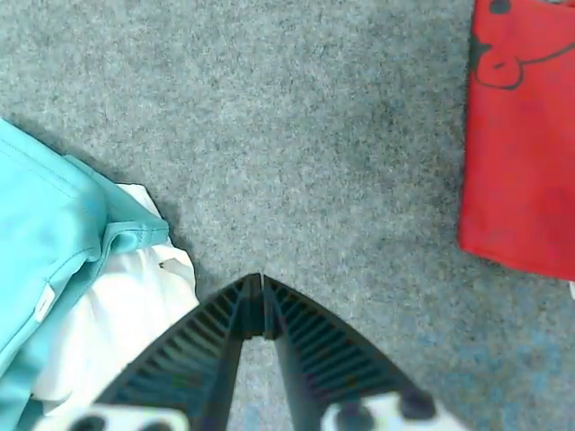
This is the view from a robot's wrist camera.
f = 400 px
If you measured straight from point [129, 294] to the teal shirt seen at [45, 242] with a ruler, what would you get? My estimate is 5.0cm.
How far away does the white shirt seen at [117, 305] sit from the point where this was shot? The depth is 22.4cm.
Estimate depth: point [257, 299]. About 12.2cm.
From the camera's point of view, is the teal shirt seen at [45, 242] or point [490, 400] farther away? Point [490, 400] is further.
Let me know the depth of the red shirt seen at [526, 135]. The red shirt seen at [526, 135] sits about 22.4cm away.
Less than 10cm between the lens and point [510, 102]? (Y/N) N
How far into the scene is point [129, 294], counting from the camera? That's 22.5cm.
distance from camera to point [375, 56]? 24.3cm, roughly.
